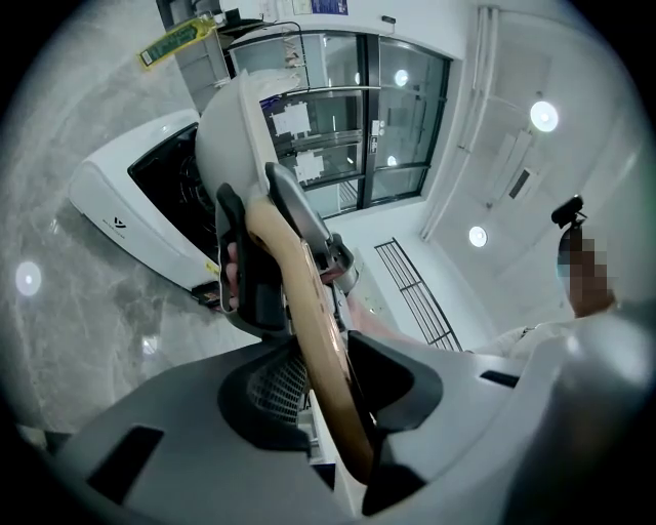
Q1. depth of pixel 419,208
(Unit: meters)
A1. Close to 3.89 meters.

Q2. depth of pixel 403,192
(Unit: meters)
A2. Close to 3.84 meters.

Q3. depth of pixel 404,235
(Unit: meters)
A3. Close to 4.65 meters.

